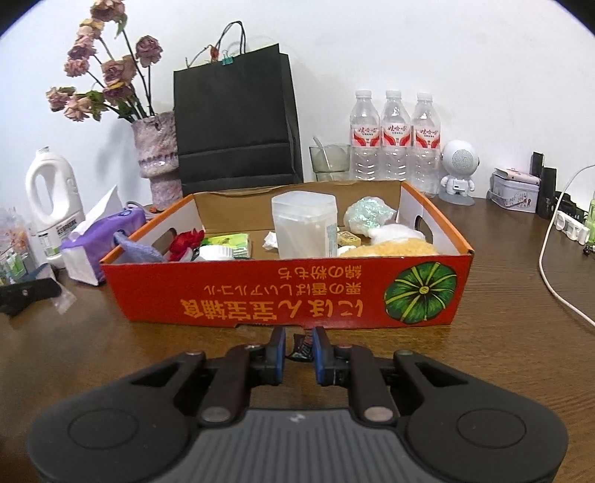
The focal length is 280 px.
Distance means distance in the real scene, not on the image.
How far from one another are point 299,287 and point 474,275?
216 millimetres

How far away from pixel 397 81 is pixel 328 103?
0.16 meters

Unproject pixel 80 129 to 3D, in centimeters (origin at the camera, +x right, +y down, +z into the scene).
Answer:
(-78.2, -49.3, 66.1)

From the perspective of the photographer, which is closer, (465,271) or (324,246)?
(465,271)

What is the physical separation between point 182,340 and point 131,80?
554 mm

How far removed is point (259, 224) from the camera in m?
0.42

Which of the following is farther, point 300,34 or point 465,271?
point 300,34

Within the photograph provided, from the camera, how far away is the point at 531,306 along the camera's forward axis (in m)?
0.21

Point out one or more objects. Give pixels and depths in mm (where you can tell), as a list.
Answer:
- wooden table [502,334]: 192 mm
- dark candy packet [302,346]
- orange cardboard box [283,294]: 207 mm

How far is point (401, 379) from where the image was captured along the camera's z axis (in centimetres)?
7.8

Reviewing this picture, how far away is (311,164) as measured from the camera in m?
0.55

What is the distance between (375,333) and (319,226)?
11.0 centimetres

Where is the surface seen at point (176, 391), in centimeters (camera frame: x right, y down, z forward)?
(-3.2, 3.3, 6.2)

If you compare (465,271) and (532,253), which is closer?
(465,271)

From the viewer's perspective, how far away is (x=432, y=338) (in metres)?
0.20

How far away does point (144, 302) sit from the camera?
0.23 metres

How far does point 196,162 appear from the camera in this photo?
1.728 ft

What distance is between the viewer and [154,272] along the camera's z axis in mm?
210
